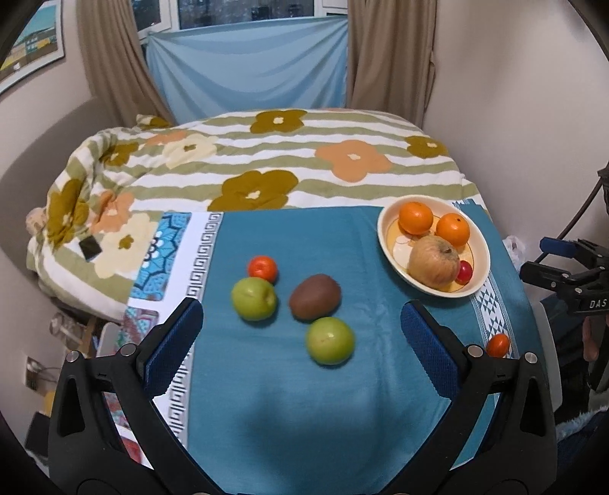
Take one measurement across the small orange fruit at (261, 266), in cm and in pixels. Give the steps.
Actual size ≈ 3.9 cm
Edges: (249, 263), (278, 272)
Size in the image = sqrt((278 - 249)^2 + (272 - 263)^2) = 30 px
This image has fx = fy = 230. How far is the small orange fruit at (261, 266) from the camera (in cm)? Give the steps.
Depth = focal length * actual size / size in the image = 230 * 3.9 / 30 = 29.9 cm
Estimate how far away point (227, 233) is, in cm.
36.7
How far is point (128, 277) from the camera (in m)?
0.494
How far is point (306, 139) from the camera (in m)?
0.931
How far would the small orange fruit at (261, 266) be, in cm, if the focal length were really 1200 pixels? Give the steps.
Depth = focal length * actual size / size in the image = 1200 * 3.9 / 30 = 156.0 cm
